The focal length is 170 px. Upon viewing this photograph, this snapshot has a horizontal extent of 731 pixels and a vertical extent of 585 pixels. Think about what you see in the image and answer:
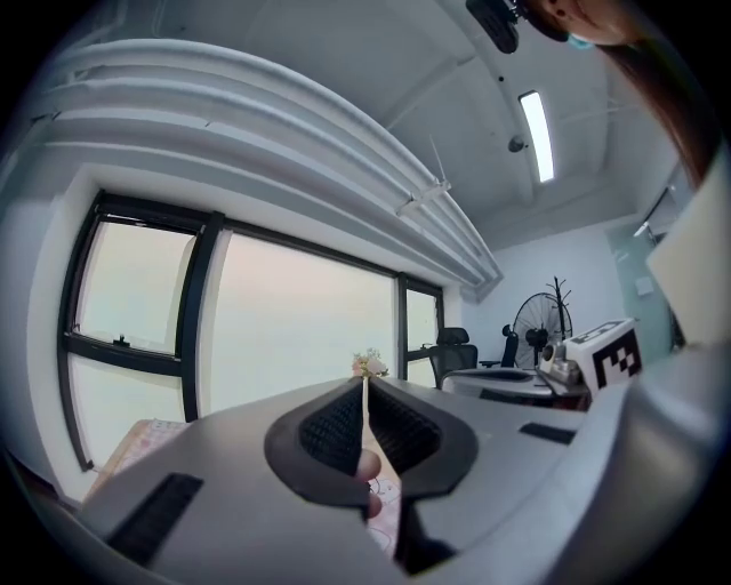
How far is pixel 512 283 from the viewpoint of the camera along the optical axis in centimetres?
241.1

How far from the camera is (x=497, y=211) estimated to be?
9.088ft

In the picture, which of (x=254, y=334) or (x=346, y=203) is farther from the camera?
(x=346, y=203)

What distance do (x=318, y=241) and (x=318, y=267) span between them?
0.677 ft

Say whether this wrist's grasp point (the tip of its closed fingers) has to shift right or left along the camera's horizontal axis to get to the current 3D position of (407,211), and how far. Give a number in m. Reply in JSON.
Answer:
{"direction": "right", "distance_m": 0.299}

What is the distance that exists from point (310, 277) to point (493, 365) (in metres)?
2.499

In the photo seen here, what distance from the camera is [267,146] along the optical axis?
2.207 ft

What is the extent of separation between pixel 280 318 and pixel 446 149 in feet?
8.805

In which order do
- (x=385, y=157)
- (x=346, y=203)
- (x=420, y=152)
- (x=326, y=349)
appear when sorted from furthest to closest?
(x=420, y=152), (x=326, y=349), (x=346, y=203), (x=385, y=157)

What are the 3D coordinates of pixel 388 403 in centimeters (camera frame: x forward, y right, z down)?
(8.4, 1.3, 6.1)

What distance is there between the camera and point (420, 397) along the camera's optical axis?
3.03 inches

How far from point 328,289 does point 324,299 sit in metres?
0.090

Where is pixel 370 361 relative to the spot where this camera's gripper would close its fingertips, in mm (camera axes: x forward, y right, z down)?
(634, 17, 257)

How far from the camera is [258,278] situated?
1.031 meters

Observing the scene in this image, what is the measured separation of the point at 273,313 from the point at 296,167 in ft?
3.036

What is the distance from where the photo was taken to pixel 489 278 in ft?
8.771

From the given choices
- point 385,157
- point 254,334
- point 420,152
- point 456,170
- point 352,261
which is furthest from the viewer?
point 456,170

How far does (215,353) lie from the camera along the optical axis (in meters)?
0.796

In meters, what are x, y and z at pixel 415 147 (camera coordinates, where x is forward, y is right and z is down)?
(1.774, 0.640, -1.851)

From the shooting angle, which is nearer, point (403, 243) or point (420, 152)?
point (403, 243)

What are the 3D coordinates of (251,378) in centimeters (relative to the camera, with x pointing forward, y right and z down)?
(90.1, -70.8, 54.0)

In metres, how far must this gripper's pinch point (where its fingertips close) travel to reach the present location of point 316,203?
1.120

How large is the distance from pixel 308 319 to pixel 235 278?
0.568m

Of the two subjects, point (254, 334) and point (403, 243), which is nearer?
point (254, 334)

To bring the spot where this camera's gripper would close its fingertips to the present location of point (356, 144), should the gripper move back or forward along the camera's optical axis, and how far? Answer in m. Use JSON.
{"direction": "forward", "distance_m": 0.612}

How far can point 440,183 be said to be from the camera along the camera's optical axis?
0.915 m

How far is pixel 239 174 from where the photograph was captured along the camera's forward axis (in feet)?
2.284
